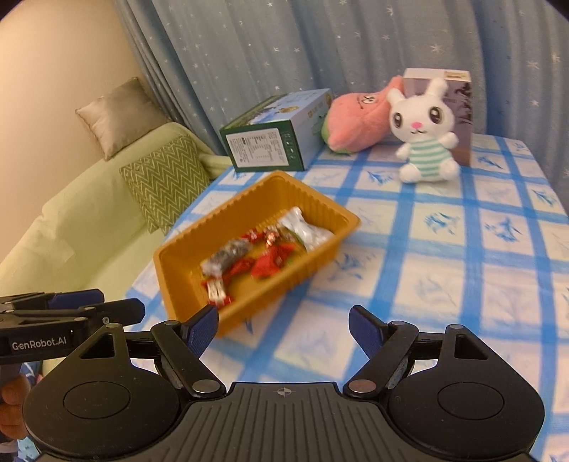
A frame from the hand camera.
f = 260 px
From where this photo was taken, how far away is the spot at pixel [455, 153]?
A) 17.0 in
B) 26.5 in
A) 17.0 in
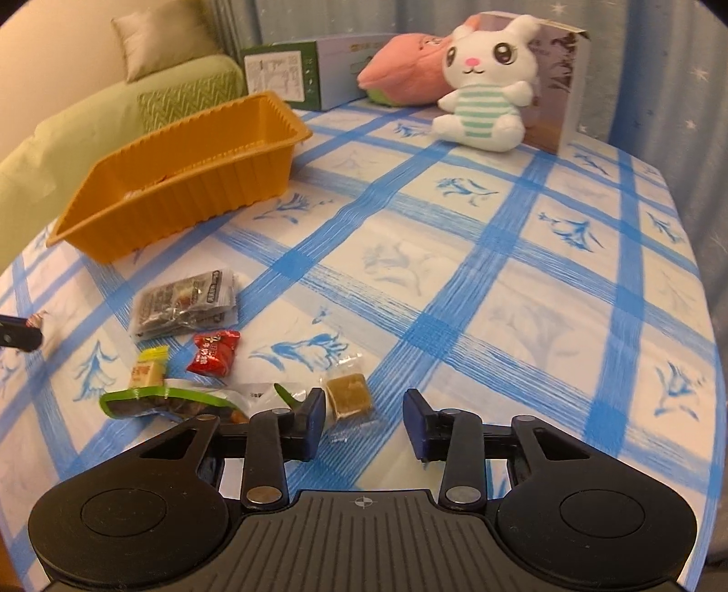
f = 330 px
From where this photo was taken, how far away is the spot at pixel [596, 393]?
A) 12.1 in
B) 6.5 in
B) 6.5 in
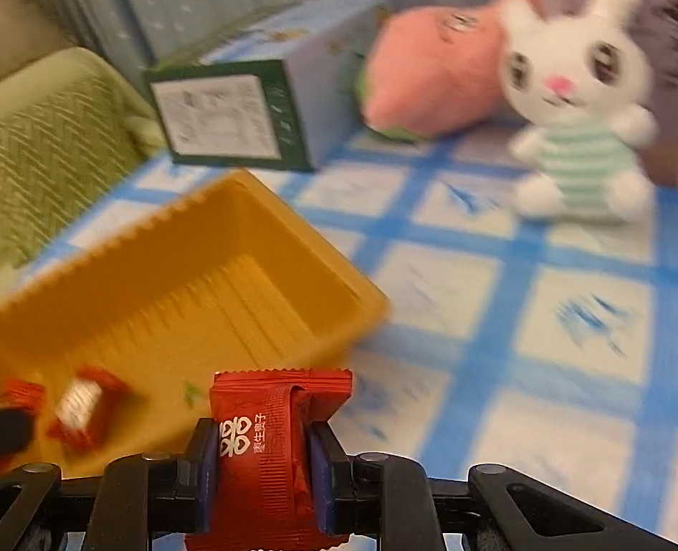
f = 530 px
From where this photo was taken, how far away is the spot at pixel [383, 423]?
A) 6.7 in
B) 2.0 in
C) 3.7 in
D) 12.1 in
D) 12.1 in
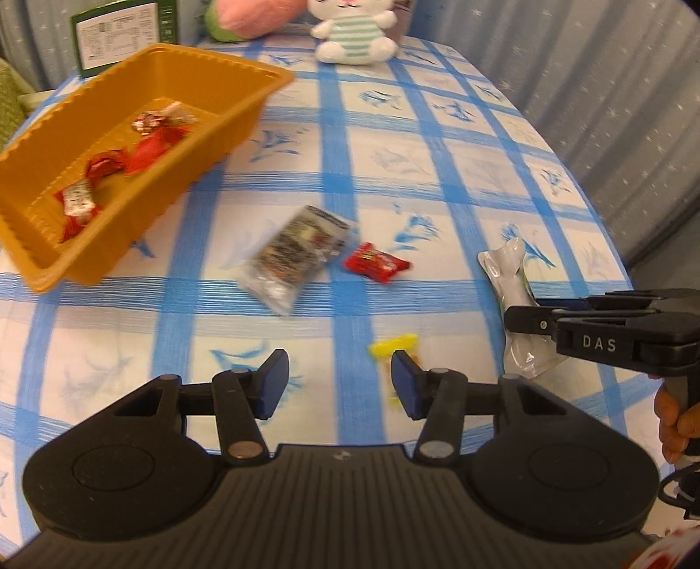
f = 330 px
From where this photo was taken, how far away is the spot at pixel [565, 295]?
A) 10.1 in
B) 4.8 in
A) 10.1 in
